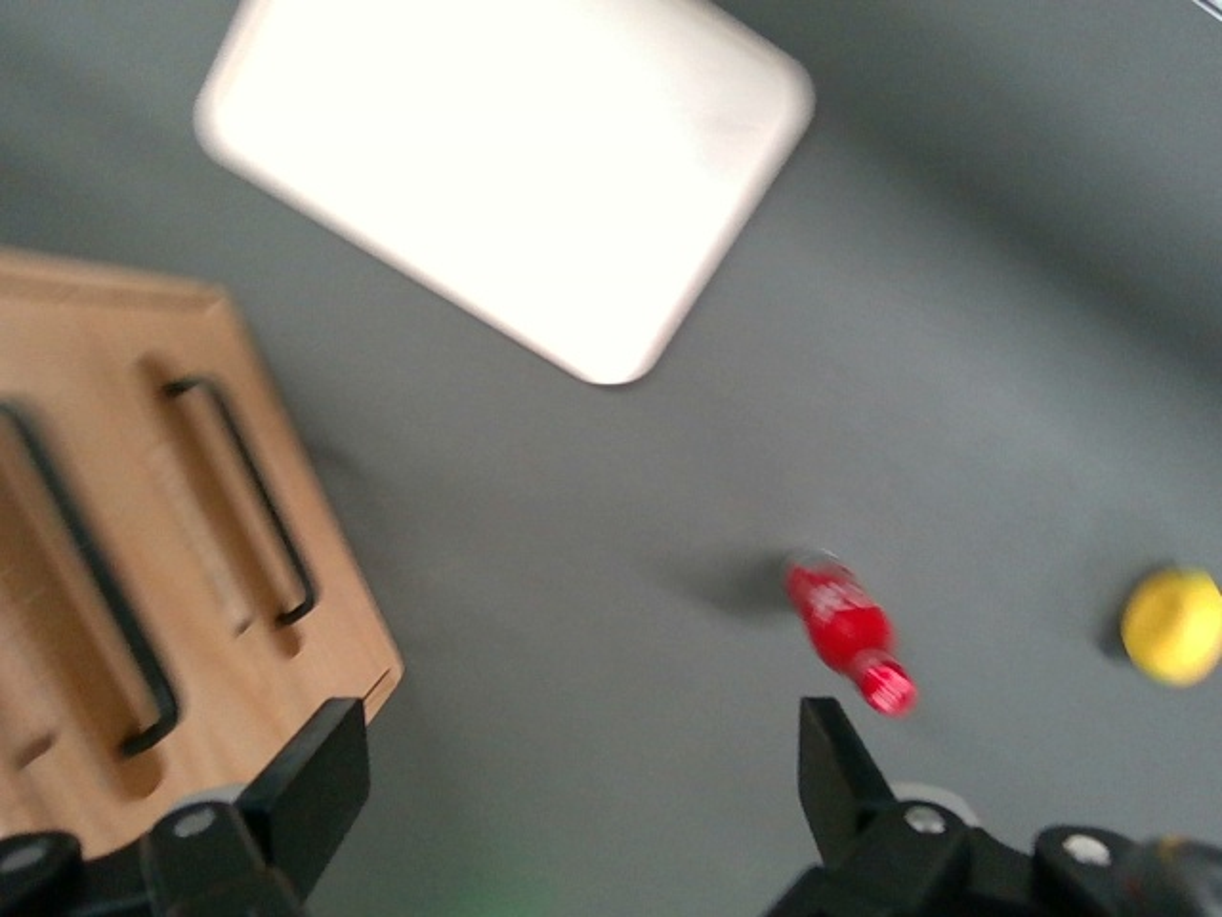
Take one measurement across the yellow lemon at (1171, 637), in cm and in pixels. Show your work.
True span: about 8.9 cm
Endpoints: (1171, 568), (1171, 684)
Apparent span = 684 - 568 = 116 px
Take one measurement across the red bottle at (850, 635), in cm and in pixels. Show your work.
True span: about 5.0 cm
Endpoints: (817, 652), (887, 617)
Apparent span = sqrt((887 - 817)^2 + (652 - 617)^2) = 78 px
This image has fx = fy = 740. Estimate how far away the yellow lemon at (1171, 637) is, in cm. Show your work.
Depth = focal length * true span / apparent span = 740 * 8.9 / 116 = 56.8 cm
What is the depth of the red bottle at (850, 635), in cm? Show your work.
Depth = focal length * true span / apparent span = 740 * 5.0 / 78 = 47.4 cm
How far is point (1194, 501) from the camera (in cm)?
57.2
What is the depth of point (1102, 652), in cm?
59.4
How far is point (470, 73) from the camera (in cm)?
53.9
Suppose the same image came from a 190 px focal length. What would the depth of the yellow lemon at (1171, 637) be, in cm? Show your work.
Depth = focal length * true span / apparent span = 190 * 8.9 / 116 = 14.6 cm
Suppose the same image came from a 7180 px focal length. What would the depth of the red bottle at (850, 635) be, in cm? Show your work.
Depth = focal length * true span / apparent span = 7180 * 5.0 / 78 = 460.3 cm
